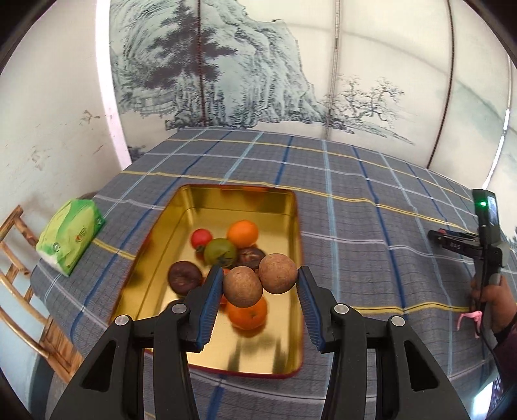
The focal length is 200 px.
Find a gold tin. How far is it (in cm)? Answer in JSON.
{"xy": [233, 200], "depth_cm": 30.4}
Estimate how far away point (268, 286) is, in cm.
10.6
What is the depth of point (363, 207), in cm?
33.4
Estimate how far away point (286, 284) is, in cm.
10.5
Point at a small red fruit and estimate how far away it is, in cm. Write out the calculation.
Location: (200, 237)
Endpoints: (191, 245), (208, 230)
Span in pixels = √((208 − 191)² + (245 − 230)²) = 23 px
Actual span ≈ 2.9 cm
Distance = focal length × actual span / span in pixels = 200 × 2.9 / 23 = 25.2 cm
